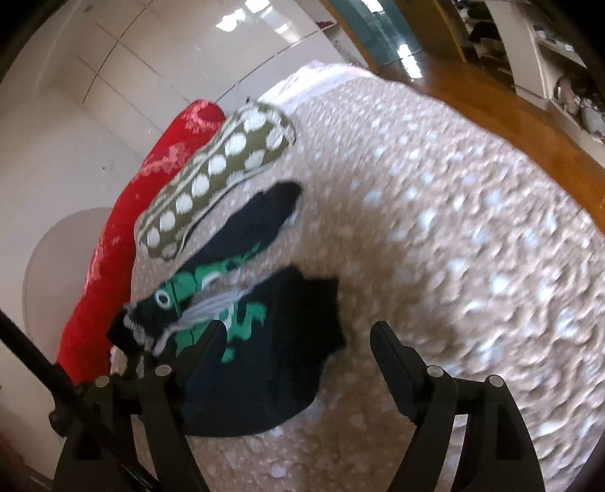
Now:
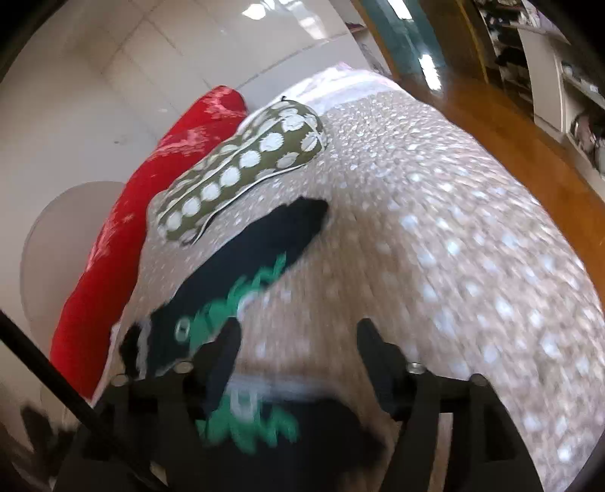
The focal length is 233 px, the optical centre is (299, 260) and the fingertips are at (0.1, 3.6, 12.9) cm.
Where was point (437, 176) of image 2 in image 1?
[402, 146]
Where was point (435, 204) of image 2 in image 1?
[402, 175]
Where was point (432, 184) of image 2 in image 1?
[397, 155]
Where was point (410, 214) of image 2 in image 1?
[374, 190]
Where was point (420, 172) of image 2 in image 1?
[384, 145]
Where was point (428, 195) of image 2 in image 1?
[393, 167]
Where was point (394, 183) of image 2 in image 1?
[357, 162]
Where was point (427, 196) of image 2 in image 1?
[393, 168]
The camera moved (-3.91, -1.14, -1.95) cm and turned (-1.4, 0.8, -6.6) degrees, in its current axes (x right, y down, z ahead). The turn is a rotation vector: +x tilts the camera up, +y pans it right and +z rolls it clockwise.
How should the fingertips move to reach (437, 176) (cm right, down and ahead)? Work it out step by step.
Match in image 1: (402, 146)
Lens distortion: too large to triangulate
Depth by eye ≈ 20.2 cm
Right of the camera ≈ 14.6 cm
Down from the camera ≈ -8.8 cm
Offset = (right, down, depth) − fingertips = (14.6, -8.8, 20.2) − (0.1, 3.6, 12.9) = (14.5, -12.4, 7.3) cm
Is that point where the fingertips would close? no
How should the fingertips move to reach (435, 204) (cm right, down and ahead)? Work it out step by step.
Match in image 1: (402, 175)
Lens distortion: too large to triangulate
Depth by eye ≈ 18.9 cm
Right of the camera ≈ 13.0 cm
Down from the camera ≈ -5.3 cm
Offset = (right, down, depth) − fingertips = (13.0, -5.3, 18.9) − (0.1, 3.6, 12.9) = (12.9, -8.9, 6.0) cm
Is that point where the fingertips would close? no
